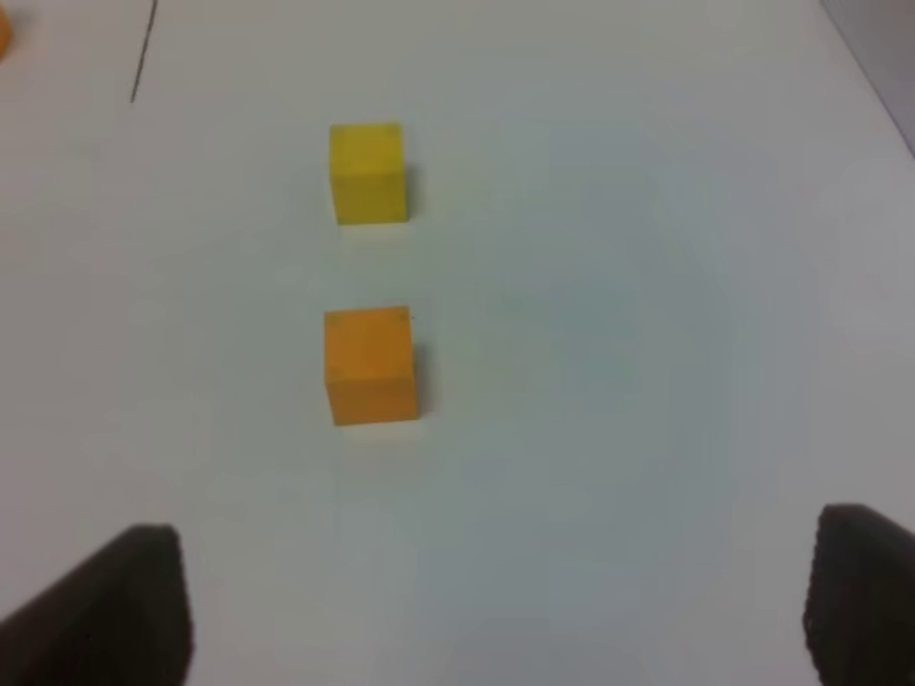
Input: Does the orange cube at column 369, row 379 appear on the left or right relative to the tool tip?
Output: left
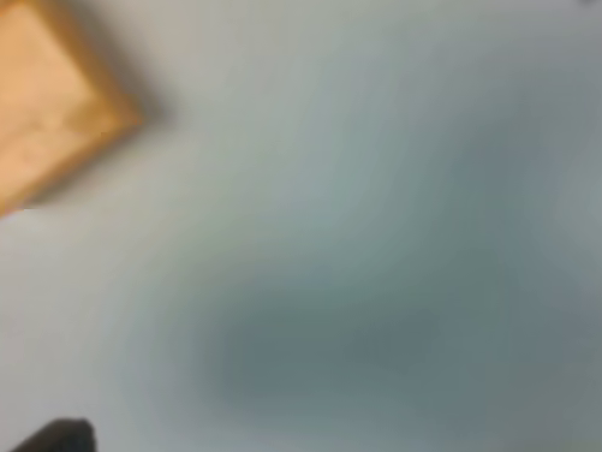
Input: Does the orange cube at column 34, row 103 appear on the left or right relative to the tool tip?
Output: left
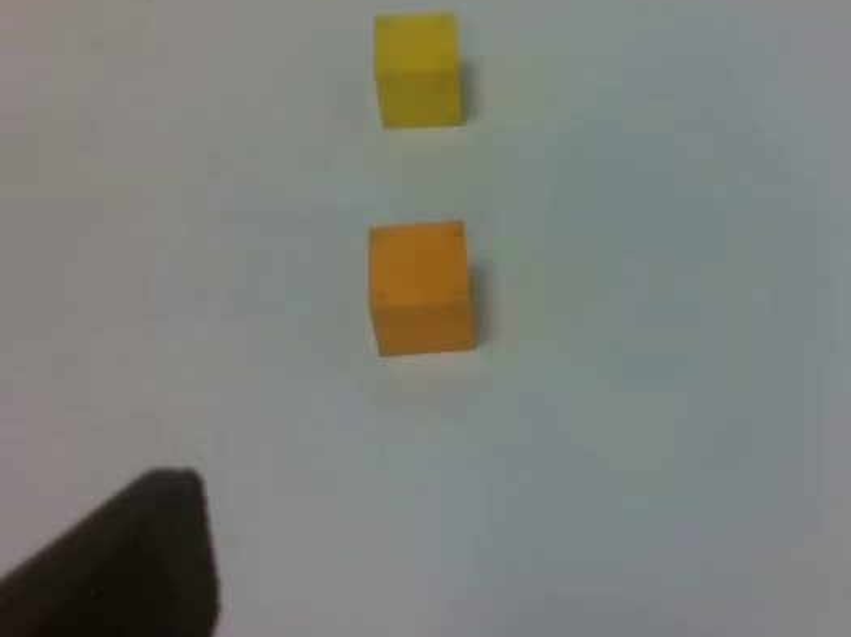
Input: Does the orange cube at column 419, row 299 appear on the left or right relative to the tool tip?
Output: left
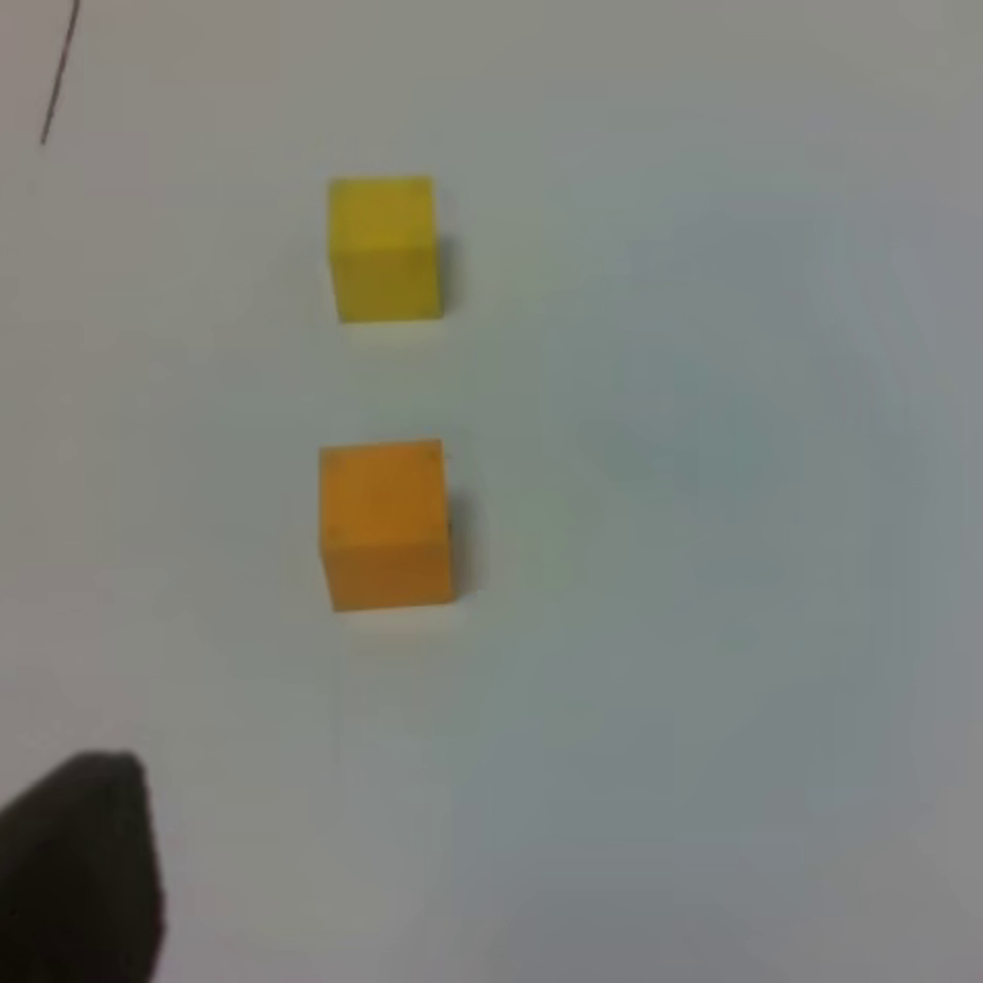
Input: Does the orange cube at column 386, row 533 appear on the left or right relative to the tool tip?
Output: left
